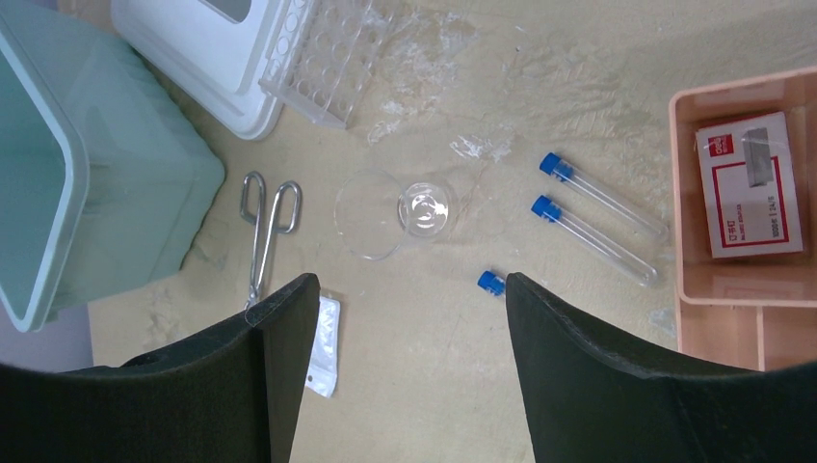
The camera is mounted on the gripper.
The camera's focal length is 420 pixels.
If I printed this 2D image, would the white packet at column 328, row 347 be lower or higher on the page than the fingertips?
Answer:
lower
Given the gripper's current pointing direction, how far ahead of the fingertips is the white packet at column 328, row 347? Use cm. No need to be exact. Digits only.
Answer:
8
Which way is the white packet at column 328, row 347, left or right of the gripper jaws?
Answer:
left
